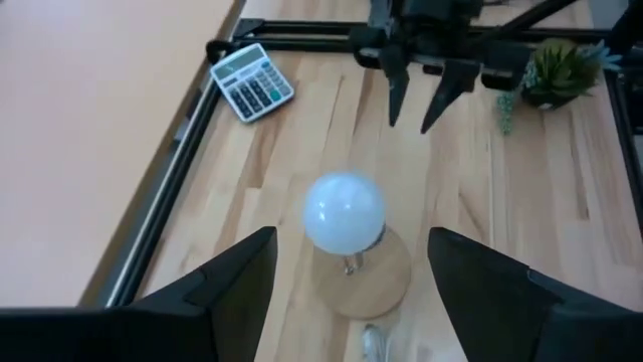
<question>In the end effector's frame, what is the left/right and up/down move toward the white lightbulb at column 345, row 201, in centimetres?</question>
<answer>0.3 centimeters right; 3.0 centimeters down</answer>
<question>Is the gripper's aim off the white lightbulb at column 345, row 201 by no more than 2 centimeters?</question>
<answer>no</answer>
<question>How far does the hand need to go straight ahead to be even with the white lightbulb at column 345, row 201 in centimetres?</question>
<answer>10.4 centimeters</answer>
